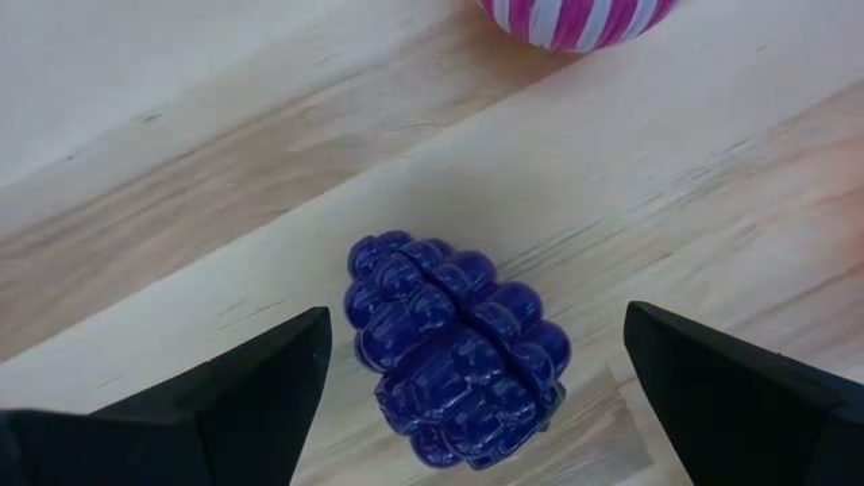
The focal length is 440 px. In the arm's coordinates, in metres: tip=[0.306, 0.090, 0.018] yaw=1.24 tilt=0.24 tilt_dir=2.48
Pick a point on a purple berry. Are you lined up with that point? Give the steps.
Purple berry: at (456, 354)
Where the gripper would land: (476, 324)
Error right in the picture ≈ -0.007 m
Error up in the picture ≈ -0.002 m
Picture right, in the arm's axes = (cos(yaw), sin(yaw)) = (cos(1.24), sin(1.24)) = (0.325, 0.946)
Picture up, in the arm's axes = (-sin(yaw), cos(yaw)) = (-0.946, 0.325)
Move = error right · picture right + error up · picture up = -0.007 · (0.325, 0.946) + (-0.002) · (-0.946, 0.325) = (0.000, -0.007) m
Target = tip + move = (0.306, 0.090) + (0.000, -0.007) = (0.306, 0.083) m
Length of the move = √(0.000² + (-0.007)²) = 0.007 m
Lined up (within 0.02 m)? 0.007 < 0.02, so yes
